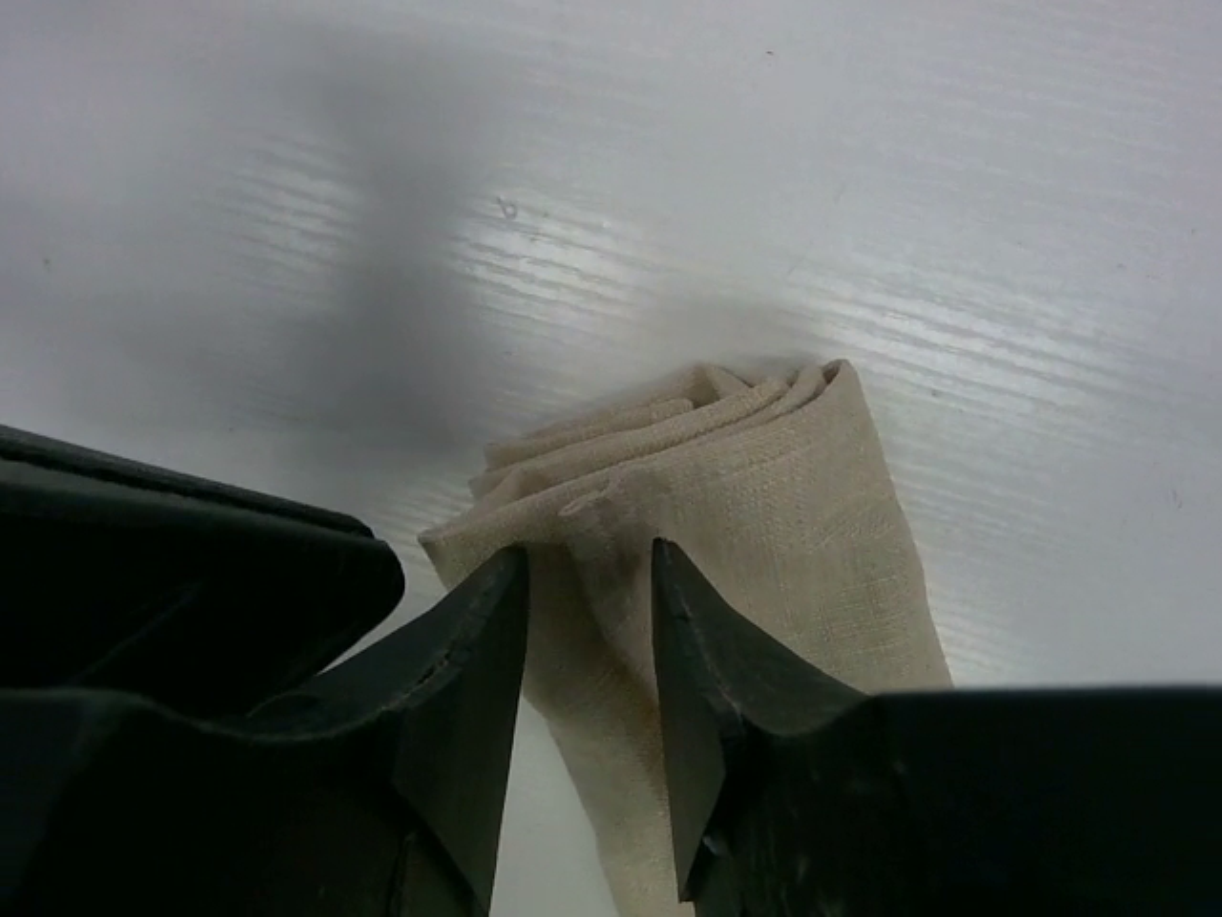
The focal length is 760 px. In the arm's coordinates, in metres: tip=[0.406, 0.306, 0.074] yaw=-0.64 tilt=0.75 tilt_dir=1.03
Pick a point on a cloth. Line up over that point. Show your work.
Cloth: pixel (760, 472)
Going straight down, the gripper lands at: (593, 550)
Gap right in the image ≈ 0.035 m
Gap up in the image ≈ 0.015 m
Image right, in the arm's axes = (cos(yaw), sin(yaw)) = (cos(-0.64), sin(-0.64)) = (0.802, -0.597)
Image up, in the arm's axes = (-sin(yaw), cos(yaw)) = (0.597, 0.802)
Move = gap right × image right + gap up × image up = 0.035 × (0.802, -0.597) + 0.015 × (0.597, 0.802) = (0.037, -0.009) m
New position = tip + move = (0.406, 0.306) + (0.037, -0.009) = (0.443, 0.297) m
Length of the move = √(0.037² + (-0.009)²) = 0.038 m
Already lined up (within 0.02 m)? 0.038 ≥ 0.02, so no
